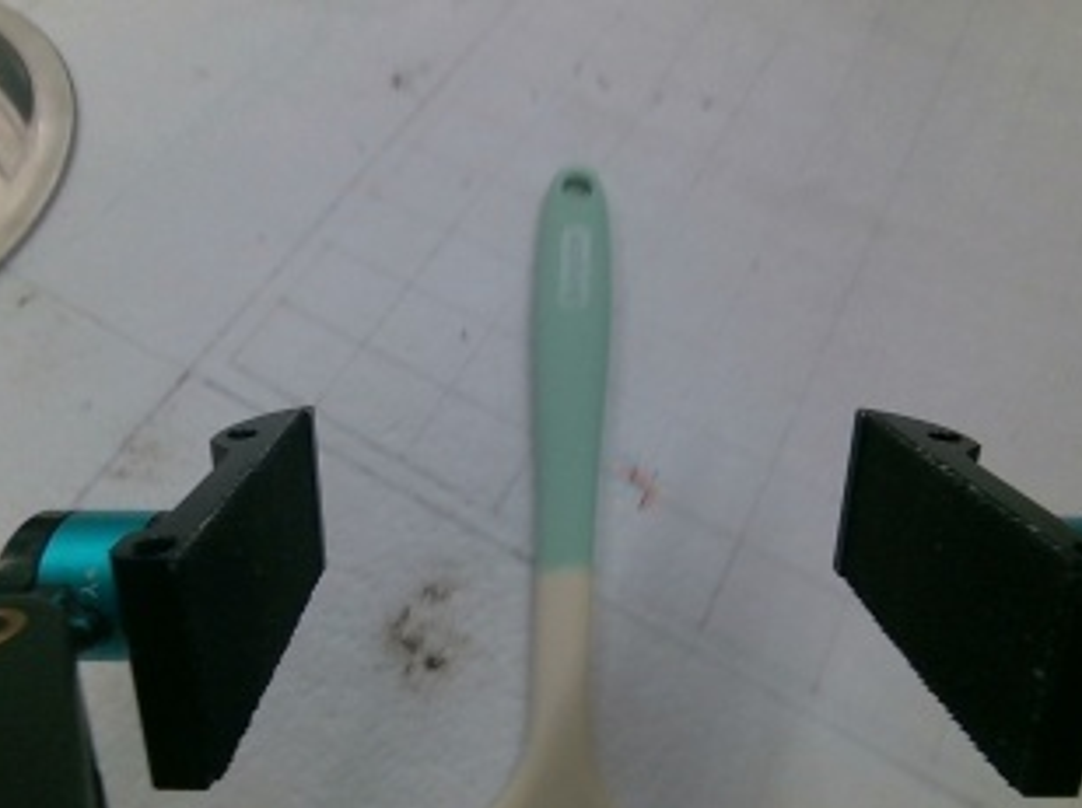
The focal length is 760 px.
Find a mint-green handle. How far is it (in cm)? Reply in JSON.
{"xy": [572, 260], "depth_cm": 19.1}
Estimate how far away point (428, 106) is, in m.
0.215
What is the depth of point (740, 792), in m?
0.138
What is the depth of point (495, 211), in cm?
19.8
